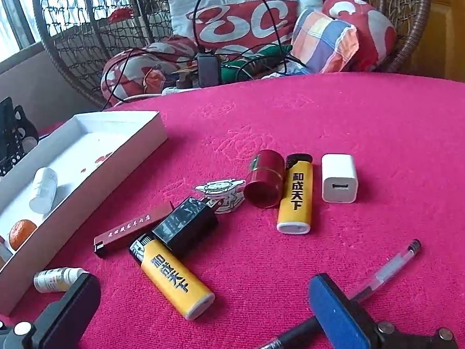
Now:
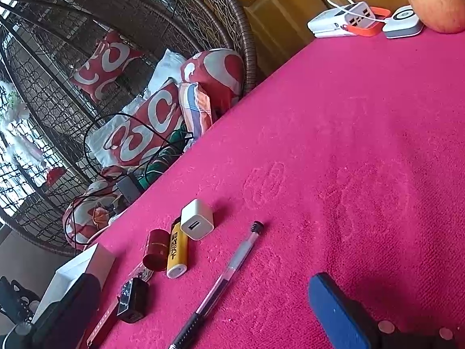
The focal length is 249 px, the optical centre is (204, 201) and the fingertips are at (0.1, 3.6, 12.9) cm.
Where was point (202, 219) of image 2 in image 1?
[353, 186]
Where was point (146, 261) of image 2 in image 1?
[251, 188]
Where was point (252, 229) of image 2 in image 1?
[411, 245]
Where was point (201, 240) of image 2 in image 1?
[330, 205]
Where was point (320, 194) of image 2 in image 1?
out of view
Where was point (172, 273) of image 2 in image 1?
[286, 227]
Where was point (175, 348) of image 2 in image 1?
out of view
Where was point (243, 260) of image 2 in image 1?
[392, 276]
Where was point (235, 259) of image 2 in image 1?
[384, 269]
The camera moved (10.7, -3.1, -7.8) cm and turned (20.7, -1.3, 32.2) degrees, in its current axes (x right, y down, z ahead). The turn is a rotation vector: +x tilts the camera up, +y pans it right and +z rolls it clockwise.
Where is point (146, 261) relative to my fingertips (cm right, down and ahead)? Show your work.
Same point in image 1: (251, 188)
Lens distortion: small
Corrected for the turn = (251, 188) rotated by (-20.7, 1.3, -32.2) degrees = (269, 249)
Parallax in x = 269 - 146 = 123 px
Pixels from centre = 269 - 204 = 65 px
Depth = (focal length × move right - pixels from centre × move ahead) / parallax = (249 × 10.7 - 65 × (-7.8)) / 123 = (2664.3 - (-507)) / 123 = 3171.3 / 123 = 25.8 cm
Right of the camera ≈ -6.2 cm
Down from the camera ≈ 6.5 cm
From the fingertips = (right, down, depth) - fingertips = (-6.2, 6.5, 25.8) - (0.1, 3.6, 12.9) = (-6.3, 2.9, 12.9) cm
Between the fingers? no
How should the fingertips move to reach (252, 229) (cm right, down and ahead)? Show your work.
Same point in image 1: (411, 245)
Lens distortion: too large to triangulate
Depth ≈ 18.7 cm
Right of the camera = (x - centre x) × depth / focal length = (252 - 204) × 18.7 / 249 = 3.6 cm
Down from the camera = (y - centre y) × depth / focal length = (229 - 201) × 18.7 / 249 = 2.1 cm
From the fingertips = (right, down, depth) - fingertips = (3.6, 2.1, 18.7) - (0.1, 3.6, 12.9) = (3.5, -1.5, 5.8) cm
Between the fingers? no
